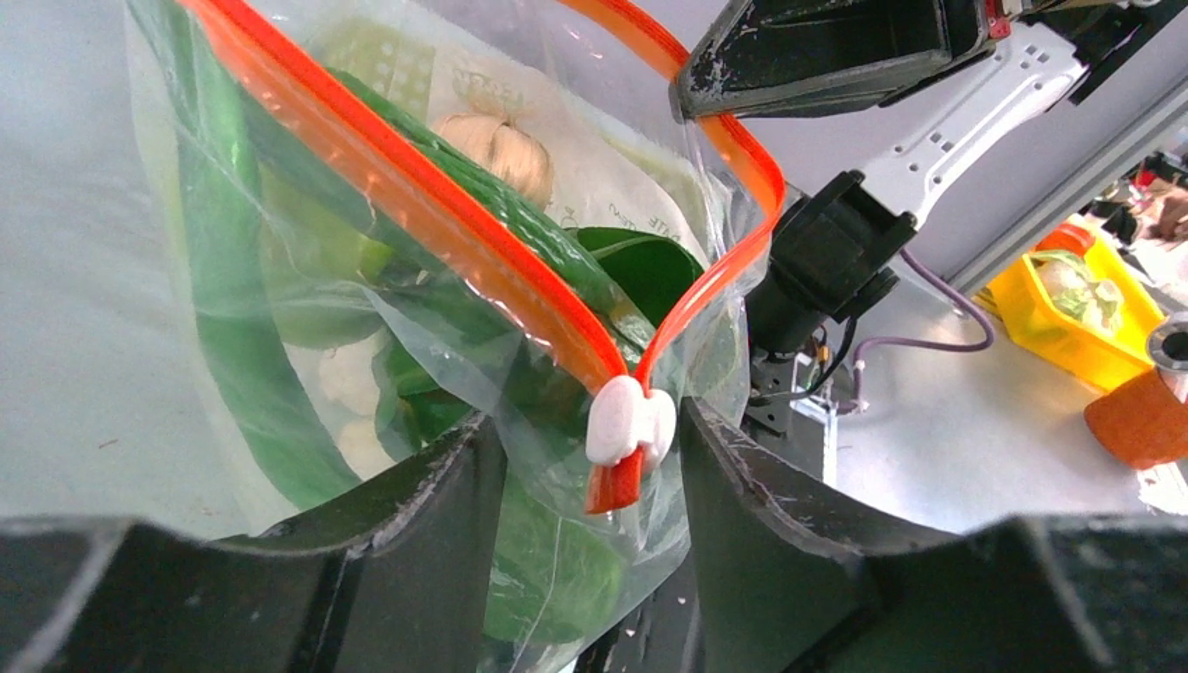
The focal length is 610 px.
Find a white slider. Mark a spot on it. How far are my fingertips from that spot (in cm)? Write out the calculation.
Where the fingertips would meet: pixel (591, 415), depth ≈ 14.9 cm
White slider: pixel (632, 417), depth ≈ 11.3 cm
Ahead = object depth - fingertip depth = 11.3 - 14.9 = -3.6 cm
Right of the fingertips ≈ 0.8 cm
Down from the fingertips ≈ -0.4 cm
Straight-line distance = √(ahead² + right² + down²) = √((-3.6)² + 0.8² + (-0.4)²) = 3.7 cm
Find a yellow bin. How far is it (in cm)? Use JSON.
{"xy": [1103, 358], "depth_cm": 69.4}
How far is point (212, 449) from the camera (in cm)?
29.3
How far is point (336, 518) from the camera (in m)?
0.078
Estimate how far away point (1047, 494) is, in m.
0.552
